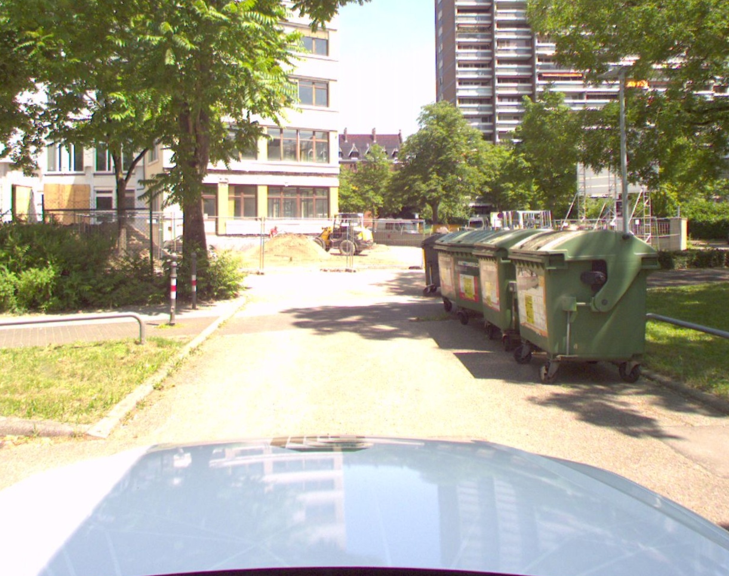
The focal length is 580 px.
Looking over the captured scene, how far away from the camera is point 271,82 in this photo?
8.88 metres

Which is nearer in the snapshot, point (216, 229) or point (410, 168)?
point (216, 229)

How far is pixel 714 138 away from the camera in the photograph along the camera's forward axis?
58.6ft

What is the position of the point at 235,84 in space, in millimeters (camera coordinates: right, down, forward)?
(-2134, -3269, 8965)

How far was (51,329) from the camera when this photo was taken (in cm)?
815

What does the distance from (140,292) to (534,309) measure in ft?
26.3

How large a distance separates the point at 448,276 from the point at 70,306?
6906 mm

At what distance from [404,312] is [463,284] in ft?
5.73

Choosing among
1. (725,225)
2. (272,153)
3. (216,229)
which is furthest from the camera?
(725,225)

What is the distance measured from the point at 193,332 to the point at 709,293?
9891 millimetres

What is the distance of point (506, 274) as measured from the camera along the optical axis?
718cm

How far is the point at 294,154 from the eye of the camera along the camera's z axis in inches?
1883

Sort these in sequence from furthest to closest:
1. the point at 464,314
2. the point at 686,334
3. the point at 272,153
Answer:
the point at 272,153, the point at 464,314, the point at 686,334

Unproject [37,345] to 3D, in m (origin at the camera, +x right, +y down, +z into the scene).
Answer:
(-4.13, 0.72, 7.06)

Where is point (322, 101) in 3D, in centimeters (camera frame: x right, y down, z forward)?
(-342, -1449, 4394)

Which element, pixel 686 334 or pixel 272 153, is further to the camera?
pixel 272 153

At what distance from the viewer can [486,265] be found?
785 cm

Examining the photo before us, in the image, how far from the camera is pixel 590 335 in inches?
227

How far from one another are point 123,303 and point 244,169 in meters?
29.9

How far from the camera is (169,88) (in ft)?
30.0

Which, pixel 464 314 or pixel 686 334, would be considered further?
pixel 464 314

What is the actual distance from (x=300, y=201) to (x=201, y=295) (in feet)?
102

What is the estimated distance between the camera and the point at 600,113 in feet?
50.2
